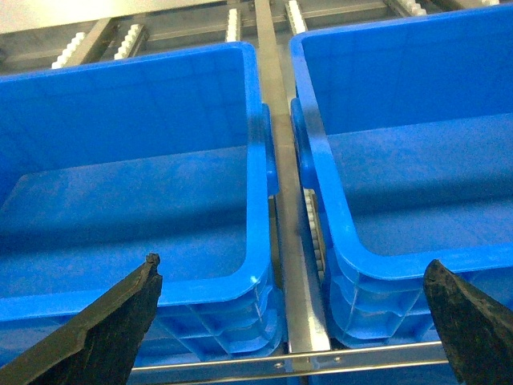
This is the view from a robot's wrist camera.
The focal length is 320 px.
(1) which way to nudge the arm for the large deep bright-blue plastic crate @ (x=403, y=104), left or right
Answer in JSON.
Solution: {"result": "right"}
